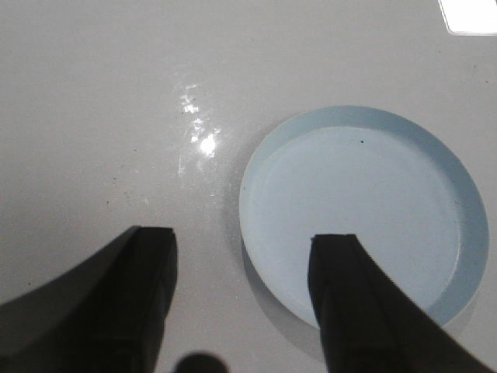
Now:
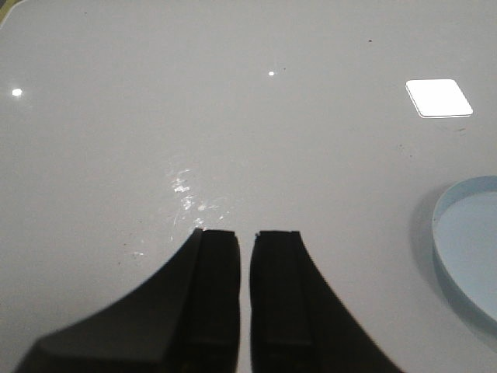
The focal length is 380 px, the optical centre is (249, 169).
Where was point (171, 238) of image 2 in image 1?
[174, 173]
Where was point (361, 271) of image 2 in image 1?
[413, 230]
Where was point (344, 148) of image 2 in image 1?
[401, 65]
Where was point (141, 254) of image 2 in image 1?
[137, 191]
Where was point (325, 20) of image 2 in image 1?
out of view
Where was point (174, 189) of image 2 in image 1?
[179, 109]
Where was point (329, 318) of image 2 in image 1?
on the gripper
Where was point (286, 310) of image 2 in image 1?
on the gripper
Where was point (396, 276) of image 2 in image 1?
[457, 238]
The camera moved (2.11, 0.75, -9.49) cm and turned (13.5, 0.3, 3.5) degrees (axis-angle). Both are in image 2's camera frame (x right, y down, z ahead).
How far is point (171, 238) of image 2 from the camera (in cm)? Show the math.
Match in image 1: (174, 173)
Lens distortion: small
Without the rotation = (174, 173) rotated by (-13.5, -0.3, -3.5) degrees = (173, 269)
Shift in y = 269 - 238 = 31 px
Pixels from centre = 269 - 169 = 100 px
Depth = (focal length * move down - pixels from centre * move ahead) / shift = (380 * 0.75 - 100 * (-9.49)) / 31 = (285 - (-949)) / 31 = 1234 / 31 = 39.8 cm
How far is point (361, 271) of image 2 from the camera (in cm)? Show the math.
Match in image 1: (413, 230)
Lens distortion: small
Without the rotation = (413, 230) rotated by (-13.5, -0.3, -3.5) degrees = (428, 316)
Shift in x = 428 - 361 = 67 px
Pixels from centre = 428 - 249 = 179 px
Depth = (focal length * move right - pixels from centre * move ahead) / shift = (380 * 2.11 - 179 * (-9.49)) / 67 = (801.8 - (-1698.71)) / 67 = 2500.51 / 67 = 37.3 cm
